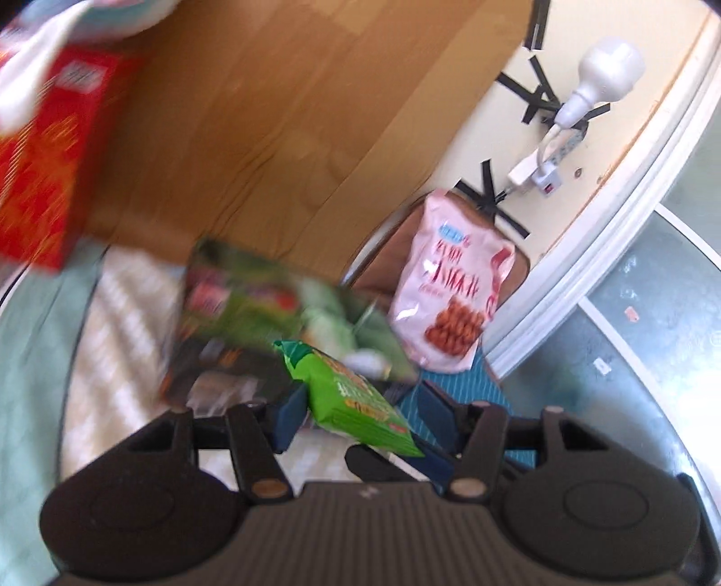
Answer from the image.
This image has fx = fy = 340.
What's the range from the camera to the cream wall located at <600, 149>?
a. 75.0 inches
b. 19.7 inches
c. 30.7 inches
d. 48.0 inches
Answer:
b
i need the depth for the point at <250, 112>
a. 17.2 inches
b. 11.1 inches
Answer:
b
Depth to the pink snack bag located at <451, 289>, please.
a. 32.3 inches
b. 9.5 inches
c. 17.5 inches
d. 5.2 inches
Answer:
c
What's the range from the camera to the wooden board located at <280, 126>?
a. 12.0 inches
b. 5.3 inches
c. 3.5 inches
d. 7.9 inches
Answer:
a
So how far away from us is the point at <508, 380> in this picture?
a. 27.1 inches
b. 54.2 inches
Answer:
a
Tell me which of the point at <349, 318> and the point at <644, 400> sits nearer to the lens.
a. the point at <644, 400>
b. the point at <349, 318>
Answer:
b
